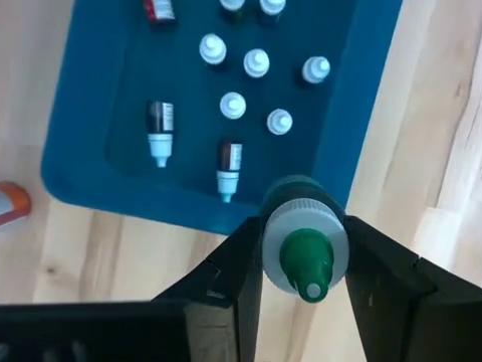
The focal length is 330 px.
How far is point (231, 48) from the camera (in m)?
0.253
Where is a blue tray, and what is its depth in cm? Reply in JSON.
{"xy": [133, 63], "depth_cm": 24.3}
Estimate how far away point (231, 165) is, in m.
0.247
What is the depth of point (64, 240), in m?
0.255
